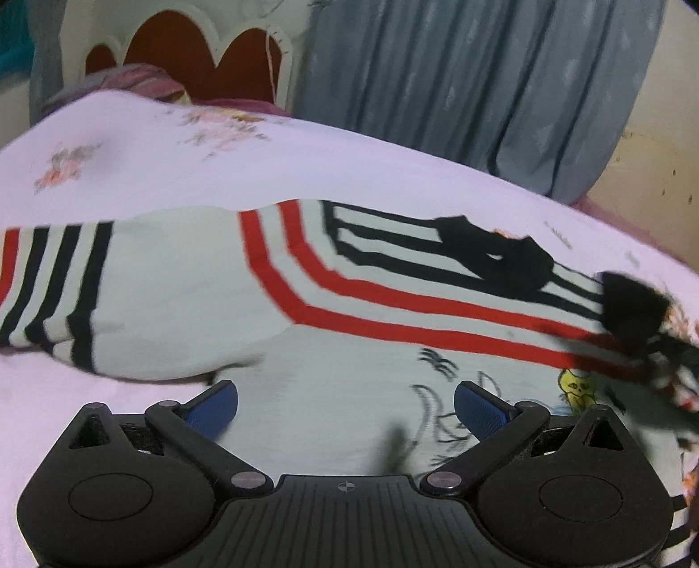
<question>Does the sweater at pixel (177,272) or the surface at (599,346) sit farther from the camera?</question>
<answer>the surface at (599,346)</answer>
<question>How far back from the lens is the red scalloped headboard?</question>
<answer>1260 mm</answer>
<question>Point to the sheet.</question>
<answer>(123,164)</answer>
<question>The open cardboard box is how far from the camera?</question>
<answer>This image doesn't seem to have an open cardboard box in it.</answer>
